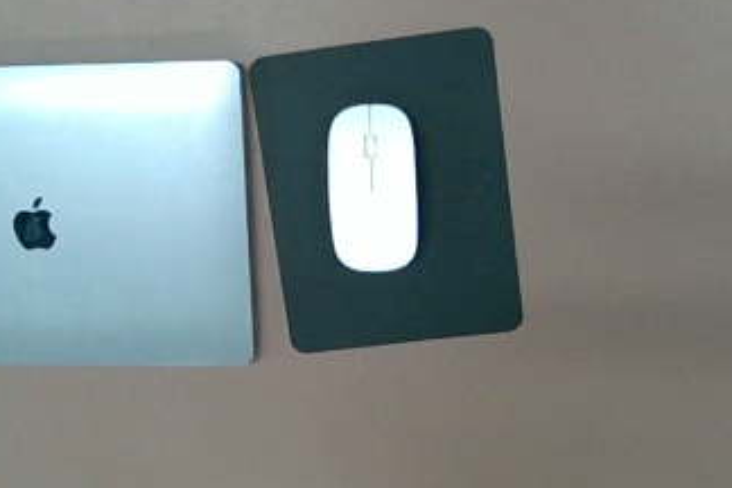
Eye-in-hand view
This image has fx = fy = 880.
Which object, the white mouse or the silver laptop, has the smaller real-world dimensions?
The white mouse.

Is the white mouse sitting left or right of the silver laptop in the photo?
Right.

